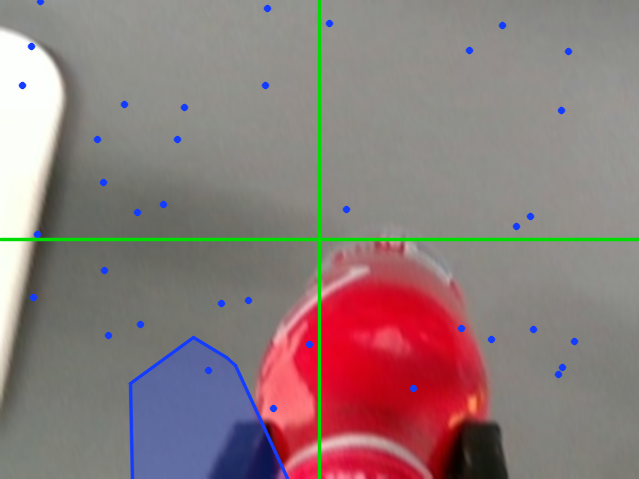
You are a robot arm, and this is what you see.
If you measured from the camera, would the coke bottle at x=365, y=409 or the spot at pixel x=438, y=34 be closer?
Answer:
The coke bottle at x=365, y=409.
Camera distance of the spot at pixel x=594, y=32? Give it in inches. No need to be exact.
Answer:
18 in.
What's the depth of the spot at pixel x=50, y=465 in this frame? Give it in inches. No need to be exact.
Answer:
21 in.
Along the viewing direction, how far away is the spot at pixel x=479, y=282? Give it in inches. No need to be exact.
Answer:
19 in.
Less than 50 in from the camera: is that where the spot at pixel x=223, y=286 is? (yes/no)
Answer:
Yes.
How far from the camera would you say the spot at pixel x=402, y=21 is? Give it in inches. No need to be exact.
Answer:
18 in.
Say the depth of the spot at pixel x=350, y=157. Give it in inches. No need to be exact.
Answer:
19 in.
